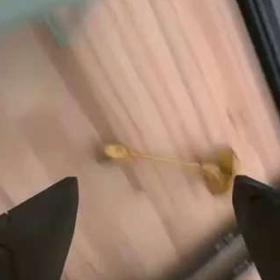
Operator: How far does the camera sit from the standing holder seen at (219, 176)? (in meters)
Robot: 0.399 m.
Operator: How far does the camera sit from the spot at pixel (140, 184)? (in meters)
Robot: 0.356 m.
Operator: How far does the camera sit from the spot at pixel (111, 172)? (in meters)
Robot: 0.341 m.
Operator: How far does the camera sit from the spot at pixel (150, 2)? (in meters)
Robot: 0.350 m.
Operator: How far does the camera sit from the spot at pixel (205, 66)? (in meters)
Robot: 0.385 m.
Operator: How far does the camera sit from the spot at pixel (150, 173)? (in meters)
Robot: 0.361 m.
